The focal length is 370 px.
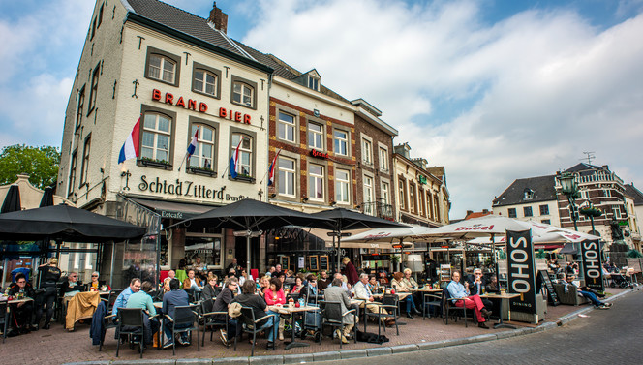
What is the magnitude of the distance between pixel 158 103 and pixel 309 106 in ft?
26.2

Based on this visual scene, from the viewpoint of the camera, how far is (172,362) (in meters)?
6.07

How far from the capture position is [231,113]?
1609cm

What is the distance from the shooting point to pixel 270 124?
1777cm

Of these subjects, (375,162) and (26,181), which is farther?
(375,162)

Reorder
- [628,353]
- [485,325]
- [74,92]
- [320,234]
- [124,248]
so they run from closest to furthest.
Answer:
1. [628,353]
2. [485,325]
3. [124,248]
4. [320,234]
5. [74,92]

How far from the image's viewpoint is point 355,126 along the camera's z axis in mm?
22281

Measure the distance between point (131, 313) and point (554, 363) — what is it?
700 cm

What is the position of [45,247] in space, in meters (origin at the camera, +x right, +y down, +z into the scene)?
(-7.58, 1.79, 10.32)

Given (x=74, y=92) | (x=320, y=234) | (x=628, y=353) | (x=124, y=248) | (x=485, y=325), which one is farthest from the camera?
(x=74, y=92)

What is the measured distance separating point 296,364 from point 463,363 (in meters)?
2.73

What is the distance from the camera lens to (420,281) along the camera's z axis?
1669 centimetres

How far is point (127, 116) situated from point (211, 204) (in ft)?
14.3

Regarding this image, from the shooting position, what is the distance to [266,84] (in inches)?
701

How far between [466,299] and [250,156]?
424 inches

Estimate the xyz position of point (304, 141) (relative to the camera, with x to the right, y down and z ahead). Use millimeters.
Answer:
(-864, -2075, 19125)

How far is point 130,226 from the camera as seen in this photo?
33.5 feet

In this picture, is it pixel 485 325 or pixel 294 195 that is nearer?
pixel 485 325

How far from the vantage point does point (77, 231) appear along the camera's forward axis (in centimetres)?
910

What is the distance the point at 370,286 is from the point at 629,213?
66330 mm

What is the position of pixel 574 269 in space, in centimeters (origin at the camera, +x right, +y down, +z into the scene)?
(1217, 419, 1802)

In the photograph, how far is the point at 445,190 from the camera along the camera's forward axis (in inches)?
1566

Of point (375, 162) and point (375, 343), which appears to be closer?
point (375, 343)
